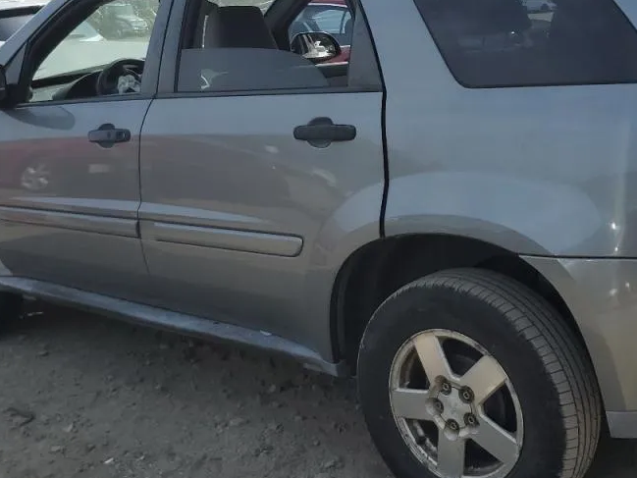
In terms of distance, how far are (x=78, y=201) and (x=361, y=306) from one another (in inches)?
53.3

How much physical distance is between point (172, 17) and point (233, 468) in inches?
65.1

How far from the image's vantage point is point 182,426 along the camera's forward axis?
12.8ft

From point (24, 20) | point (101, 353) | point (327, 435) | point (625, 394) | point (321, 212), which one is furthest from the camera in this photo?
point (24, 20)

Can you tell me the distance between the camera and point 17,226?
434 centimetres

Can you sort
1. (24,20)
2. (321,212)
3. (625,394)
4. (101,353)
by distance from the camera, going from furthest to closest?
1. (24,20)
2. (101,353)
3. (321,212)
4. (625,394)

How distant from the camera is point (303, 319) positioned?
3.35 metres

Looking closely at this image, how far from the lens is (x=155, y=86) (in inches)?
146

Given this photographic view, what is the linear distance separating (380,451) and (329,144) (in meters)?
0.98

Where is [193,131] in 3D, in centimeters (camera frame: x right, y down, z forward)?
(-44, -38, 352)

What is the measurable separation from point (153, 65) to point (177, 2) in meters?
0.25

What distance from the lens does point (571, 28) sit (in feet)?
8.66

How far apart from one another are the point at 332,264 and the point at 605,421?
962mm

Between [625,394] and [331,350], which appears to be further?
[331,350]

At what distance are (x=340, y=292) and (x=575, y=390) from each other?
0.87 meters

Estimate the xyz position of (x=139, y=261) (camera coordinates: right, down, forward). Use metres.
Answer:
(-0.68, 0.08, 3.86)

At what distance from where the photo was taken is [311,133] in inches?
123

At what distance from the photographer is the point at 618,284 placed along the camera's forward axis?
2.51 meters

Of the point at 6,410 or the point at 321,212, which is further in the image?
the point at 6,410

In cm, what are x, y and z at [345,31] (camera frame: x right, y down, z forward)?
(10, -80, 384)

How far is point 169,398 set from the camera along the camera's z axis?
4.15 meters

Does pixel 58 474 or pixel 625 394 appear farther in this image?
pixel 58 474

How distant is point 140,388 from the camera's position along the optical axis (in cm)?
426
